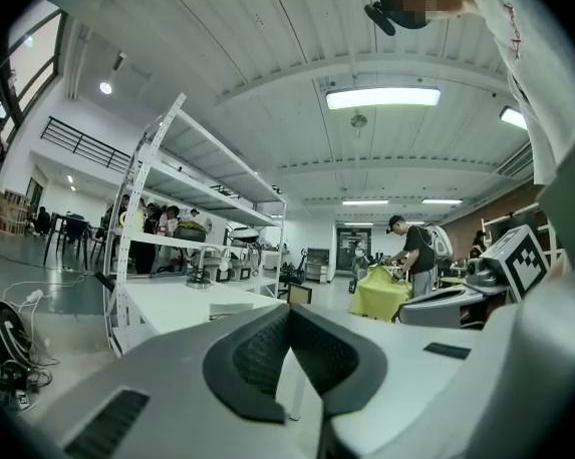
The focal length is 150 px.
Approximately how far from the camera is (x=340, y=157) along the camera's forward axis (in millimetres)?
2668

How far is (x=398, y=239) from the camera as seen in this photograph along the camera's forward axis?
428.9cm

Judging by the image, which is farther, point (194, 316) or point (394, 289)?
point (394, 289)

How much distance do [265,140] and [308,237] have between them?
3247 millimetres

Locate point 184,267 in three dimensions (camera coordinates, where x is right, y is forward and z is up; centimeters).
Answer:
(-173.4, 222.0, -64.1)

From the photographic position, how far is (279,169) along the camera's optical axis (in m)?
3.22

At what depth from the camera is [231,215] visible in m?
1.87

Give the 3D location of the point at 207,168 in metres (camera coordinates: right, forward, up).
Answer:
(-0.904, 1.515, 0.684)

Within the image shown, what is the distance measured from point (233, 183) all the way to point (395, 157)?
2.93m

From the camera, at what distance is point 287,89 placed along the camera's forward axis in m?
1.42

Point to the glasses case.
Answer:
(231, 310)

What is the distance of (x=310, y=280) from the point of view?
477.5 cm

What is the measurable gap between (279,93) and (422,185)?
396.8 cm

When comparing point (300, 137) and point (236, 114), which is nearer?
point (236, 114)

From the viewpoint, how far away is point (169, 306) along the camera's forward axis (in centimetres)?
46.0

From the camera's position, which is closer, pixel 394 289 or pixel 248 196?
pixel 394 289

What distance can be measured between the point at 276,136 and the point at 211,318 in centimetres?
264.0

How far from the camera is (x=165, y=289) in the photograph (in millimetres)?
623
